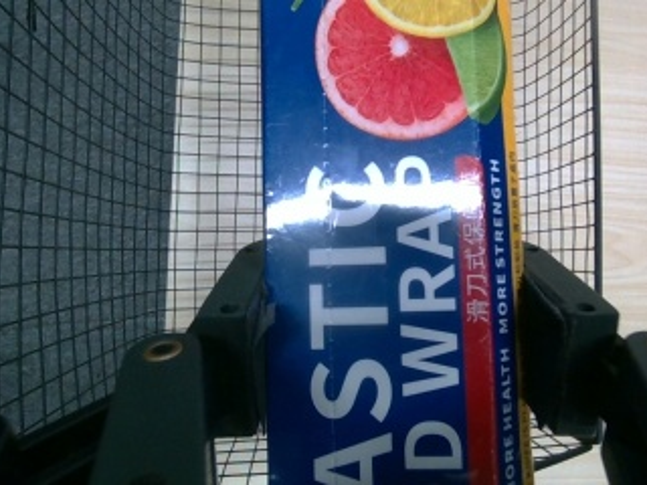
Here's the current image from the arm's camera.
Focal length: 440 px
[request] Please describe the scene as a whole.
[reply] A glossy, predominantly blue package printed with citrus fruit and large white lettering is held between a pair of black gripper jaws. Behind it is a black wire mesh basket, through which a pale wood-grain surface is visible. A dark grey area lies on the left side, and a bright reflection crosses the package.
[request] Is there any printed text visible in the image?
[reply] Yes, printed text is visible.
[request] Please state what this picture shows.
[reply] The picture shows a blue box of plastic food wrap positioned between two black gripper jaws above a black wire mesh basket.
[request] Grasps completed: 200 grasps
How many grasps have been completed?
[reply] A total of 200 grasps have been completed.
[request] Depth to the box @ [393, 304], please. I need it in cm. Round it.
[reply] ~8 centimetres.
[request] How far from the camera would you say the spot at [613, 170] is, in cm? Round it.
[reply] ~35 centimetres.
[request] How far away from the viewer does the spot at [346, 31] sit, in cm? Round it.
[reply] ~9 centimetres.
